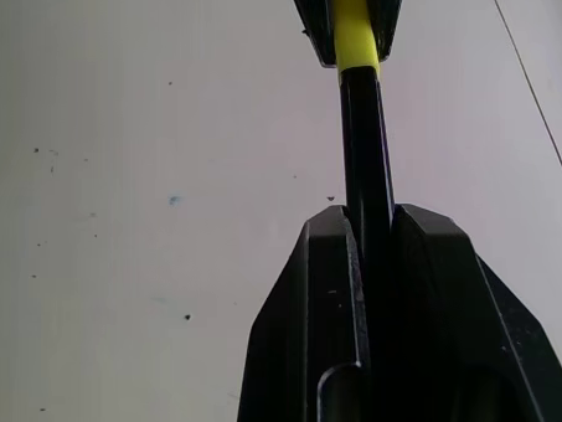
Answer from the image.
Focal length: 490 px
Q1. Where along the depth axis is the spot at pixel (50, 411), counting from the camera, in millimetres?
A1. That's 163 mm.

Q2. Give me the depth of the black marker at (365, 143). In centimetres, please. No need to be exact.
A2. I'd estimate 10 cm.

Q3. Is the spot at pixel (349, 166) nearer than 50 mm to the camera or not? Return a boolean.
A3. false

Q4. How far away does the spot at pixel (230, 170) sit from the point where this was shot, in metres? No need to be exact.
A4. Close to 0.22 m.

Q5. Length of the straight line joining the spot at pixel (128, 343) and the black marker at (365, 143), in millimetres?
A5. Looks like 125 mm.

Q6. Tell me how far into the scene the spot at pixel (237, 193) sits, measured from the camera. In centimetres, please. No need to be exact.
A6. 21 cm, roughly.

